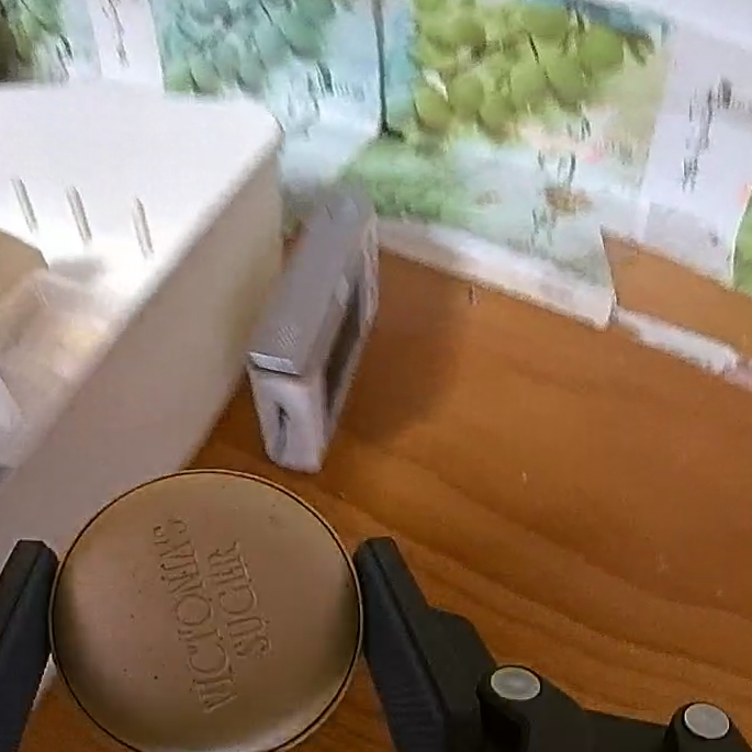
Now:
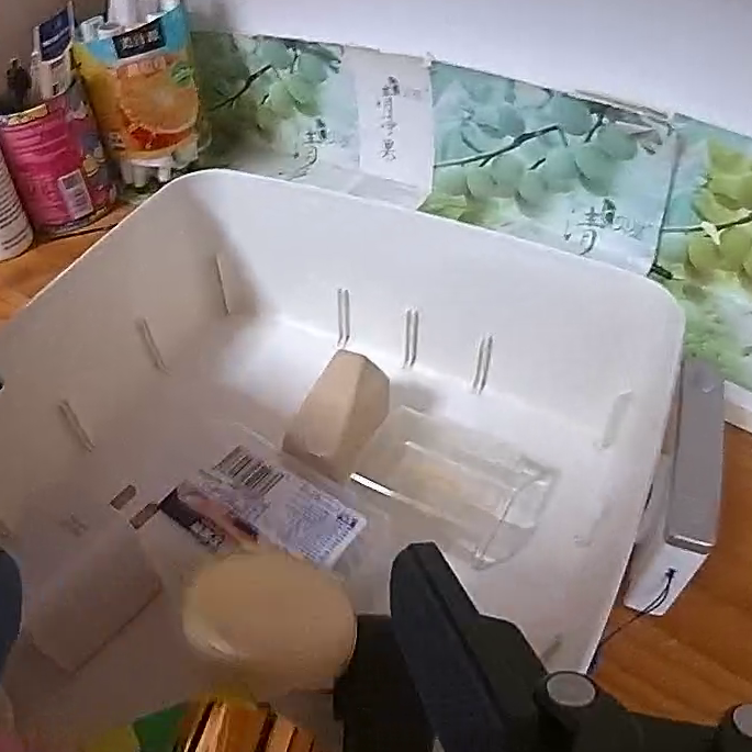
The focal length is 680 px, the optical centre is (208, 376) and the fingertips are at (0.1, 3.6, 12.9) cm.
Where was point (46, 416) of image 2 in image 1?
out of view
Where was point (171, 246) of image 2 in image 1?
out of view
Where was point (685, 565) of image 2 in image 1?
[298, 401]
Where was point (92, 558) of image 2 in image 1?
out of view
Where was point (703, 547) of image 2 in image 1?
[300, 372]
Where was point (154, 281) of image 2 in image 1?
out of view
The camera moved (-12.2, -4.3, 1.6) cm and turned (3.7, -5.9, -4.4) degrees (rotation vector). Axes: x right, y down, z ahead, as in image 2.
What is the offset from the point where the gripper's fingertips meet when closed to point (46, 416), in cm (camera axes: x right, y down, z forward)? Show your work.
In image 1: out of view, so can't triangulate
Depth ≈ 30.2 cm
Right of the camera = (x - centre x) * depth / focal length = (46 - 208) * 30.2 / 680 = -7.2 cm
Down from the camera = (y - centre y) * depth / focal length = (416 - 376) * 30.2 / 680 = 1.8 cm
From the fingertips = (right, down, depth) - fingertips = (-7.2, 1.8, 30.2) - (0.1, 3.6, 12.9) = (-7.3, -1.8, 17.3) cm
Would the fingertips close on that exact spot? no
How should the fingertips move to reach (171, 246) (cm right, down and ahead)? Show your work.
In image 1: out of view, so can't triangulate
Depth ≈ 33.7 cm
Right of the camera = (x - centre x) * depth / focal length = (171 - 208) * 33.7 / 680 = -1.8 cm
Down from the camera = (y - centre y) * depth / focal length = (246 - 376) * 33.7 / 680 = -6.4 cm
From the fingertips = (right, down, depth) - fingertips = (-1.8, -6.4, 33.7) - (0.1, 3.6, 12.9) = (-1.9, -10.0, 20.8) cm
Would the fingertips close on that exact spot? no
